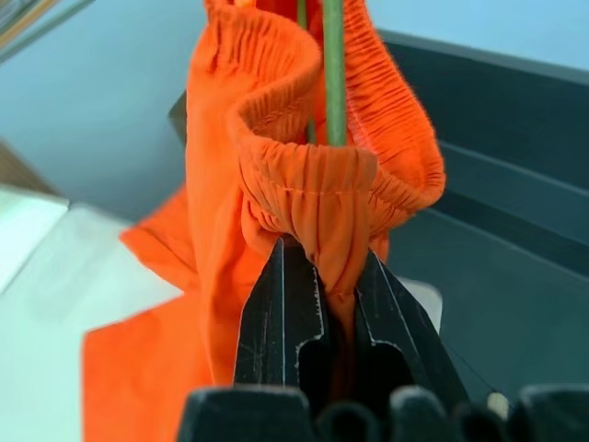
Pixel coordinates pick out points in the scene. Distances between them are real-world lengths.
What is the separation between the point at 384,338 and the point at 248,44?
9.2 centimetres

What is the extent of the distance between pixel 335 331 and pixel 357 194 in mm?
25

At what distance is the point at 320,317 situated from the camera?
2.43 inches

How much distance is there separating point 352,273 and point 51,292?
0.418 m

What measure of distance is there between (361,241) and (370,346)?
18 millimetres

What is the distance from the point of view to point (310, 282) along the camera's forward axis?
6.6 centimetres

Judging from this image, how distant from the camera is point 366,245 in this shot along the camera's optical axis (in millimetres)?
66

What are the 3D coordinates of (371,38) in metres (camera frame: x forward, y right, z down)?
(0.111, 0.025, -0.056)

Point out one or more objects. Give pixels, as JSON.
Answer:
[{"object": "thin wire hanger", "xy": [333, 65]}]

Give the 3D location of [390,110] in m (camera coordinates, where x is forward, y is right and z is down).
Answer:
(0.115, 0.032, -0.035)

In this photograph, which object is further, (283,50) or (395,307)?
(283,50)

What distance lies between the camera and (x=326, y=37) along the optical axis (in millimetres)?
74

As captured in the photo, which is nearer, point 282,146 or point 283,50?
point 282,146

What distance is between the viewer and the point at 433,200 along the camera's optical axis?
0.092m

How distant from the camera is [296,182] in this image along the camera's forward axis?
6.3 cm

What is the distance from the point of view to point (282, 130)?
0.090m

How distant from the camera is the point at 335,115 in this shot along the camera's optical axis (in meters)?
0.073
